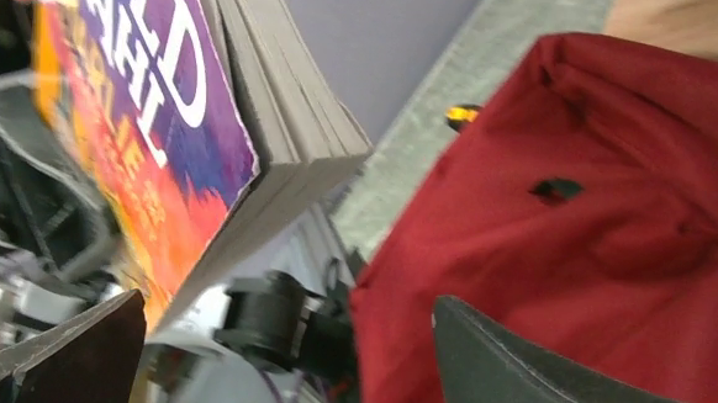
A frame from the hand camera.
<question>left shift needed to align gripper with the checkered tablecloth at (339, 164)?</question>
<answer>Can't see any checkered tablecloth.</answer>
